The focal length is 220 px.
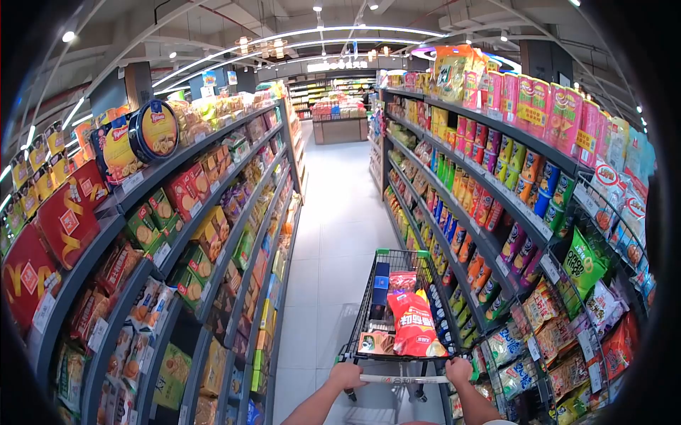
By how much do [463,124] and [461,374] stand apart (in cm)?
114.6

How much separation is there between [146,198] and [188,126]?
17.29 inches

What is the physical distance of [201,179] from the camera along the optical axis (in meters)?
0.902

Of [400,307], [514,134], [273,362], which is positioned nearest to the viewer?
[514,134]

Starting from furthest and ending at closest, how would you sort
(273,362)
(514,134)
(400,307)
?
(273,362) > (400,307) > (514,134)

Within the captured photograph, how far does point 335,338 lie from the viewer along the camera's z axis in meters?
1.574

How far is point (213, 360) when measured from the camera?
748mm

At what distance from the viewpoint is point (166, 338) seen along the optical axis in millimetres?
503

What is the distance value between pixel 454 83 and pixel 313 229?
7.079 feet

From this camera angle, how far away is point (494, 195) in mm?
773

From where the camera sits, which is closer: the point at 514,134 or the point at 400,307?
the point at 514,134

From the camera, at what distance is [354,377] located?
55.5 centimetres

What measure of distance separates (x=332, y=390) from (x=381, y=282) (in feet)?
2.360

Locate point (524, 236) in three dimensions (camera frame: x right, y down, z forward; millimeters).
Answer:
(777, 48, 606)

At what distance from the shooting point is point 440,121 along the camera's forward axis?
1.146 metres

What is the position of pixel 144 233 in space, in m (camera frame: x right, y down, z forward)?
(-0.612, 0.032, 0.529)

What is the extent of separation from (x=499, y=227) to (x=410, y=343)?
757 millimetres

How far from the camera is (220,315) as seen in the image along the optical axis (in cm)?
92.7

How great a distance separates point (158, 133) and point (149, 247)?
0.448 m

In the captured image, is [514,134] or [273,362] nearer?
[514,134]

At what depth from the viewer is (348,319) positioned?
1684mm

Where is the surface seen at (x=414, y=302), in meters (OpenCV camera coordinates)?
(0.427, 0.392, 0.988)
